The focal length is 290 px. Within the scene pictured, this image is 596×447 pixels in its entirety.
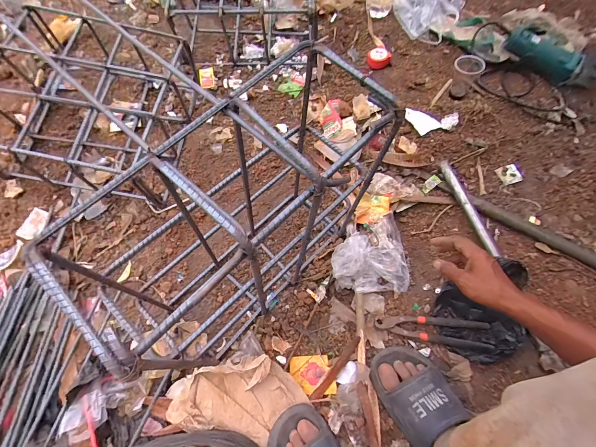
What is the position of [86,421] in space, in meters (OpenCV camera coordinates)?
(-0.376, 0.353, 0.519)

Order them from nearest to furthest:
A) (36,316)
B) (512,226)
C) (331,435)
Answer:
(331,435) < (36,316) < (512,226)

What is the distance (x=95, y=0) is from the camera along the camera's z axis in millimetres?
1018

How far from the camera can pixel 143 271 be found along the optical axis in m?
0.656

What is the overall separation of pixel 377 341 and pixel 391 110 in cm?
44.2

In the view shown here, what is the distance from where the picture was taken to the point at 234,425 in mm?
528

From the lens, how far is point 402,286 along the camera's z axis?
2.010ft

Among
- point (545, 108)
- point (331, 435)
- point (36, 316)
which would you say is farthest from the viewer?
point (545, 108)

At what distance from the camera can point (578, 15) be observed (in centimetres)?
96.0

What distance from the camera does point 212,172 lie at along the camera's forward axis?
0.757m

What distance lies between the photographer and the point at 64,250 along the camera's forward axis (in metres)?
0.666

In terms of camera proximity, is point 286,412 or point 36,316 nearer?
point 286,412

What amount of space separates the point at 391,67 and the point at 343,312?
0.741 m

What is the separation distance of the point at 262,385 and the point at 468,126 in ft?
2.682

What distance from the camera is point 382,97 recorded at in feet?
1.150

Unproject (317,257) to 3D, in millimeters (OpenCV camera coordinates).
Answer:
(44, 76, 639)

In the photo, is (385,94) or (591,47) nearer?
(385,94)

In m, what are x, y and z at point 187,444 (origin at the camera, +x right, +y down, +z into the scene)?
(-0.194, 0.389, 0.512)

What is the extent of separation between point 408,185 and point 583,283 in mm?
414

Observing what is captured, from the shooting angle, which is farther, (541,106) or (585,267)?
(541,106)

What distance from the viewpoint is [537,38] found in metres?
0.822

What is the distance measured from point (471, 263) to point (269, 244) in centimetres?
40.5

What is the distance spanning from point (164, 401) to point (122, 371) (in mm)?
404
